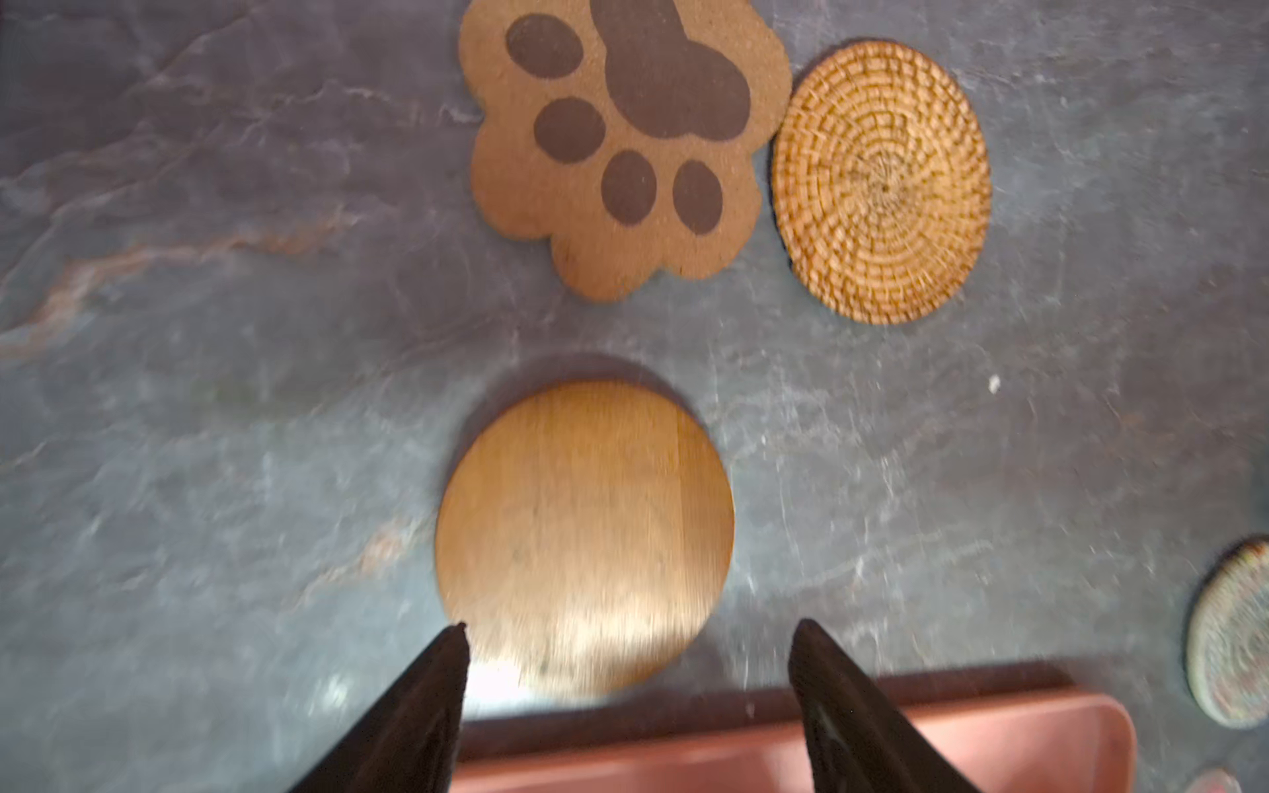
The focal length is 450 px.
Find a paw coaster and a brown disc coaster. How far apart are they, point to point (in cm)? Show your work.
Paw coaster: at (618, 226), depth ≈ 16.1 cm
Brown disc coaster: at (583, 523), depth ≈ 16.3 cm
Difference across the image ≈ 10.1 cm
Depth difference = 16.3 − 16.1 = 0.2 cm
Distance = √(difference across the image² + depth difference²) = √(10.1² + 0.2²) = 10.1 cm
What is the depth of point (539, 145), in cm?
15.1
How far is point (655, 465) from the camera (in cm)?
16.7
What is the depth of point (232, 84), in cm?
13.4
